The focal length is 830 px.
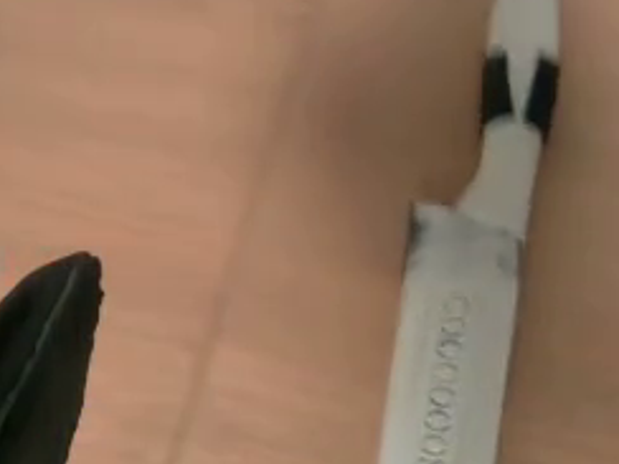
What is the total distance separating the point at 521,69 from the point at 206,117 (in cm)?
14.4

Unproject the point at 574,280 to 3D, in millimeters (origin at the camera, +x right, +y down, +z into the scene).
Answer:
(107, 19, 327)

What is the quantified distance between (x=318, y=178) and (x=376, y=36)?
0.07 m

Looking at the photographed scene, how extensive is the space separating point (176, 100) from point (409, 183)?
0.383ft

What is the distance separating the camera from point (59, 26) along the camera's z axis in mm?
408

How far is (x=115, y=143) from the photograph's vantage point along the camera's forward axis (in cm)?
39.2

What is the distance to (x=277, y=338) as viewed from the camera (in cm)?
34.9

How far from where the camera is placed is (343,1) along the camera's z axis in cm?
37.5

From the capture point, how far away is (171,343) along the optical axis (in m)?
0.35

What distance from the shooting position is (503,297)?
0.29 metres

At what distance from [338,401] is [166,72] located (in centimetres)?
17.4

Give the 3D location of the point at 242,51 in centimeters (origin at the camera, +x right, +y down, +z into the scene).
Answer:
(-3.0, -8.2, 38.8)

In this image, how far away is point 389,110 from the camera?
0.36 metres

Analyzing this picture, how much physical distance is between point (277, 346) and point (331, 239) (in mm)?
51

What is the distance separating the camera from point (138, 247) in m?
0.37

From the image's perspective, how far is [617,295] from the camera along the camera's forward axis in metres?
0.32

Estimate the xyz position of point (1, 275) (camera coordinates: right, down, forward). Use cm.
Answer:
(-13.8, 2.0, 38.2)

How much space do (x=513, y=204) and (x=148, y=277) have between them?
0.16 m
